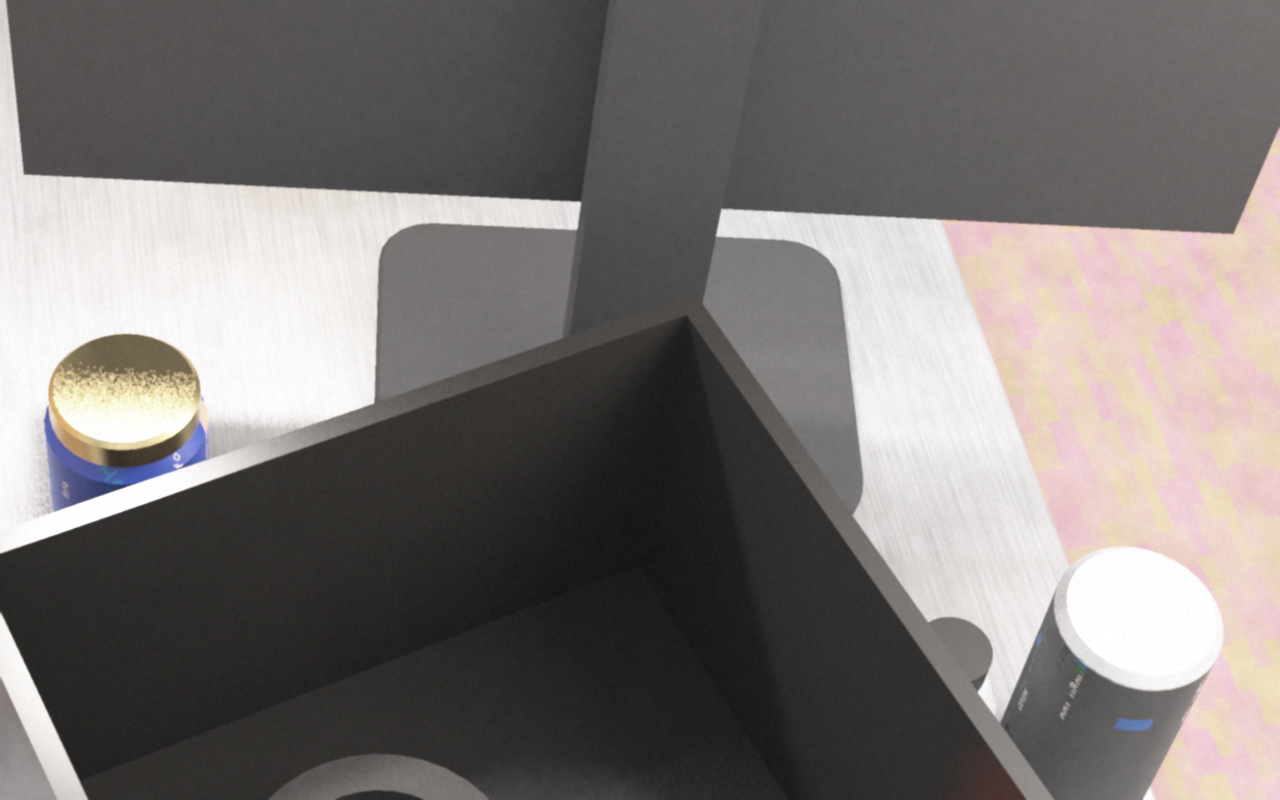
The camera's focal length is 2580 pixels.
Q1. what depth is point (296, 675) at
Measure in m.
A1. 1.049

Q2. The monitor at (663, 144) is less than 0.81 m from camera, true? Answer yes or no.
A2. No.

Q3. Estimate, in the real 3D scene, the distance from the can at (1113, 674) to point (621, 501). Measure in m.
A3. 0.221

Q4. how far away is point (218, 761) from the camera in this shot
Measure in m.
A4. 1.039

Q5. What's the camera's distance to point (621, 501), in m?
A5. 1.075

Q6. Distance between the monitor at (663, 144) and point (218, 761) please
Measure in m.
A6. 0.306

